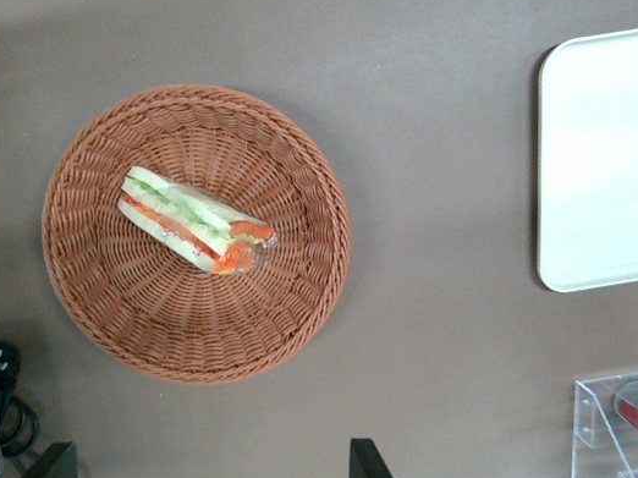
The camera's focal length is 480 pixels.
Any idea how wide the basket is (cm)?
29.3

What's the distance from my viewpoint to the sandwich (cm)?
39.9

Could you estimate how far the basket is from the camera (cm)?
49.2

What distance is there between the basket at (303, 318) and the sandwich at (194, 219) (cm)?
16.4

